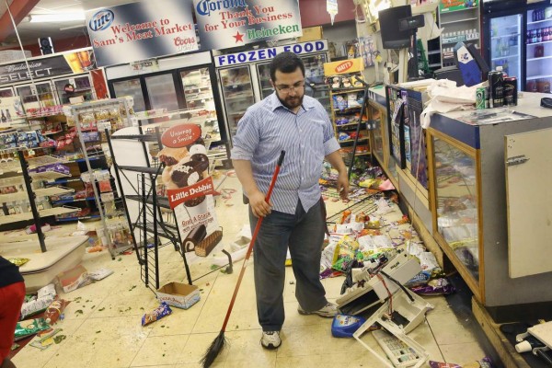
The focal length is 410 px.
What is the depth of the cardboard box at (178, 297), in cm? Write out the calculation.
Edge pixels: (156, 291), (200, 299)
Physical span ≈ 38.8 cm
Span in pixels = √((200 - 156)² + (299 - 291)²) = 45 px
Distance from the camera = focal length × physical span / span in pixels = 410 × 38.8 / 45 = 353.5 cm
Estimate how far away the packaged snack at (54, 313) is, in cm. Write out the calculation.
Edge pixels: (65, 299), (47, 322)
Physical span ≈ 25.8 cm
Span in pixels = √((65 - 47)² + (322 - 299)²) = 29 px
Distance from the camera = focal length × physical span / span in pixels = 410 × 25.8 / 29 = 364.8 cm
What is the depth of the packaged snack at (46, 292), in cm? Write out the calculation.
Edge pixels: (36, 292), (56, 289)
Physical span ≈ 19.0 cm
Span in pixels = √((56 - 36)² + (292 - 289)²) = 20 px
Distance from the camera = focal length × physical span / span in pixels = 410 × 19.0 / 20 = 389.5 cm
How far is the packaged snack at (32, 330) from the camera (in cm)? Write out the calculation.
Edge pixels: (14, 338), (49, 325)
Physical span ≈ 32.3 cm
Span in pixels = √((49 - 14)² + (338 - 325)²) = 37 px
Distance from the camera = focal length × physical span / span in pixels = 410 × 32.3 / 37 = 357.9 cm
